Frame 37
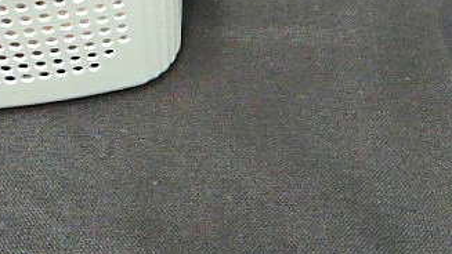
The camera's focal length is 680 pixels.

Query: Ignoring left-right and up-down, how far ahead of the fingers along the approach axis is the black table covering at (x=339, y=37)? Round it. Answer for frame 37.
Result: 35 cm
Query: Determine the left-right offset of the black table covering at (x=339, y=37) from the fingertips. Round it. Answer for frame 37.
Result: Right: 10 cm
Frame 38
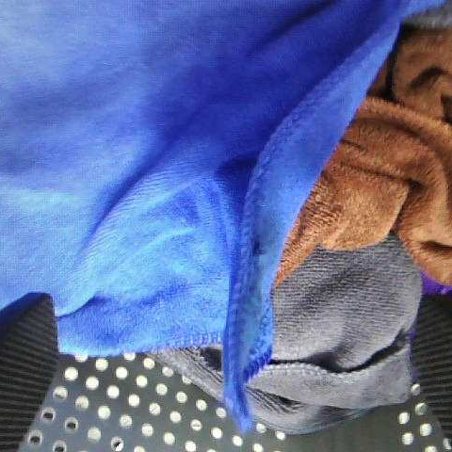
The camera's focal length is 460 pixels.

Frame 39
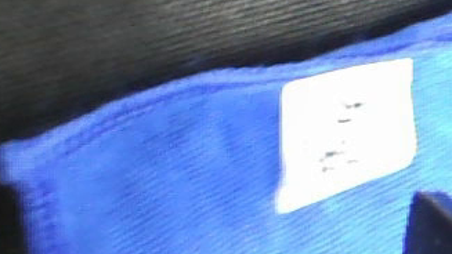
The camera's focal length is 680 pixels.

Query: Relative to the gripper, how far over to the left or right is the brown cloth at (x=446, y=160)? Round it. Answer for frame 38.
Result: Right: 8 cm
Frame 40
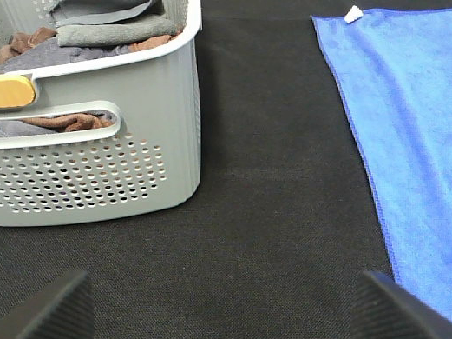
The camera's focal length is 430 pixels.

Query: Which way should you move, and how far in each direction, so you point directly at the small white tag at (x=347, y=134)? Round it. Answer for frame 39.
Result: Right: 3 cm, then up: 1 cm
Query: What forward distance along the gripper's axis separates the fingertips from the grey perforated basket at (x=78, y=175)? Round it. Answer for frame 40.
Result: 26 cm
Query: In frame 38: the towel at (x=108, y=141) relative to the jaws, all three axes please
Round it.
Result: Left: 4 cm, then up: 4 cm, then forward: 5 cm
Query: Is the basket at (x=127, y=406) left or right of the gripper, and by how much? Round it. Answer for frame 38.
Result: Left: 5 cm
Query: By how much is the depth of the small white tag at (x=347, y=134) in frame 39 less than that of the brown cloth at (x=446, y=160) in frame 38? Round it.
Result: 3 cm
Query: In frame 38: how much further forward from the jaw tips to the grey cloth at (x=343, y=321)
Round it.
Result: 6 cm
